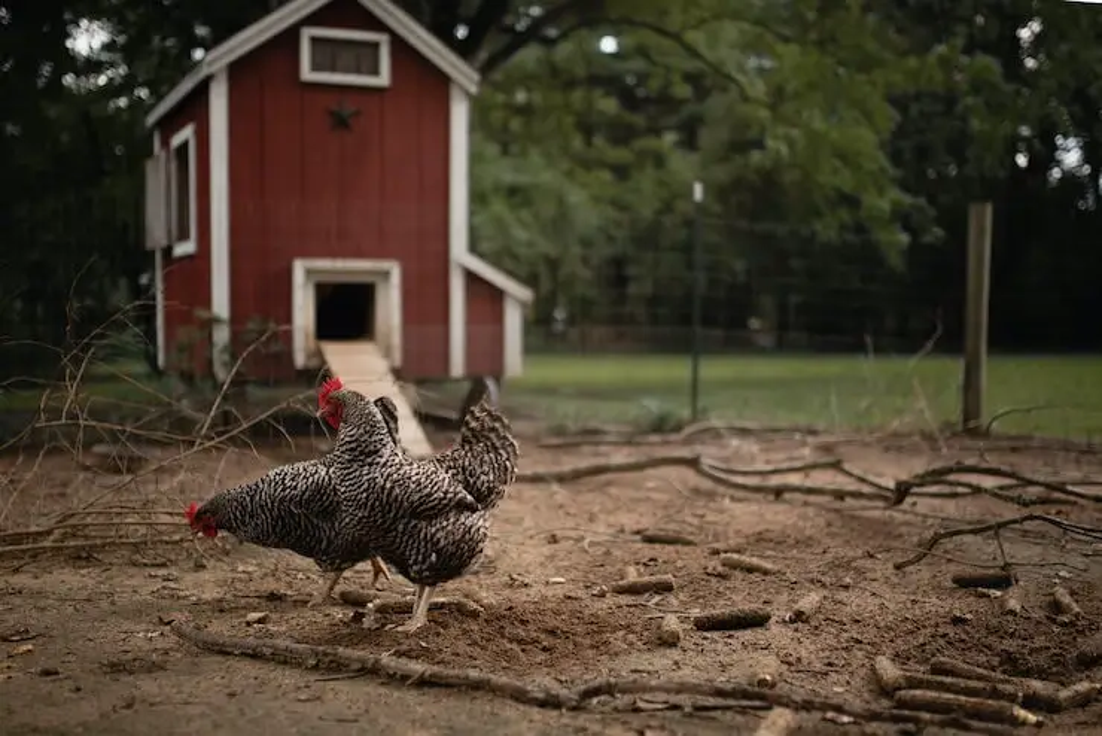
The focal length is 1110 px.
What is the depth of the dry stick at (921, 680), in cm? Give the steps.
Edges: (873, 669), (1022, 703)
Physical size ≈ 41.1 cm
Apparent size = √((1022 − 873)² + (703 − 669)²) = 153 px
Depth = focal length × physical size ÷ apparent size = 1110 × 41.1 ÷ 153 = 298.2 cm
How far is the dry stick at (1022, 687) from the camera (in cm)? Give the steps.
Edges: (929, 668), (1057, 699)
Physical size ≈ 36.3 cm
Apparent size = √((1057 − 929)² + (699 − 668)²) = 132 px
Depth = focal length × physical size ÷ apparent size = 1110 × 36.3 ÷ 132 = 305.2 cm
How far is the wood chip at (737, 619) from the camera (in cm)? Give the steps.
Edges: (692, 625), (772, 614)
Physical size ≈ 26.9 cm
Apparent size = √((772 − 692)² + (625 − 614)²) = 81 px
Depth = focal length × physical size ÷ apparent size = 1110 × 26.9 ÷ 81 = 368.6 cm
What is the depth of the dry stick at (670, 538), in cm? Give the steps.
Edges: (638, 536), (694, 540)
Physical size ≈ 26.1 cm
Apparent size = √((694 − 638)² + (540 − 536)²) = 56 px
Depth = focal length × physical size ÷ apparent size = 1110 × 26.1 ÷ 56 = 517.3 cm
